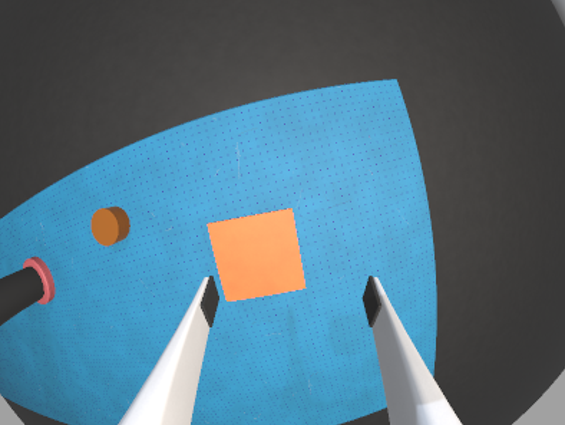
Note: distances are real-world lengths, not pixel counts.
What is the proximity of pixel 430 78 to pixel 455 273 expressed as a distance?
1.05 m

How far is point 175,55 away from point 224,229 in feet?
3.35

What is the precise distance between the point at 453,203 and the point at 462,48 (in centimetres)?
95.8

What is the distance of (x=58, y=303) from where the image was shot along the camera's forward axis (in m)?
0.30

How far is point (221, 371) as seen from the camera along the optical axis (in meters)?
0.33

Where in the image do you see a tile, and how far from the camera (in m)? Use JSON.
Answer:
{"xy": [257, 254], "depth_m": 0.310}

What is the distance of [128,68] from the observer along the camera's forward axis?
0.87m

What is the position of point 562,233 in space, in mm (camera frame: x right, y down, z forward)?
(2557, 198, 1178)

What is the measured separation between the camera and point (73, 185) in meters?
0.29

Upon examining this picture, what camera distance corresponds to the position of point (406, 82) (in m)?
0.96

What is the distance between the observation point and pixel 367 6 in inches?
35.62

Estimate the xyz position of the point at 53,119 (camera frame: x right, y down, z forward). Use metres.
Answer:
(-1.250, -0.497, 0.863)

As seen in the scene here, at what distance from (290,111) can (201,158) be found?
128 millimetres

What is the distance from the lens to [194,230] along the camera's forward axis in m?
0.31

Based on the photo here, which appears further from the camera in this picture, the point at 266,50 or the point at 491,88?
the point at 491,88

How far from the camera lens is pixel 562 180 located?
3.669 ft

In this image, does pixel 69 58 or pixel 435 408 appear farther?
pixel 69 58

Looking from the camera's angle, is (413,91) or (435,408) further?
(413,91)

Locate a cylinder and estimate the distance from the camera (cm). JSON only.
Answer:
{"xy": [109, 226], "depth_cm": 26.8}
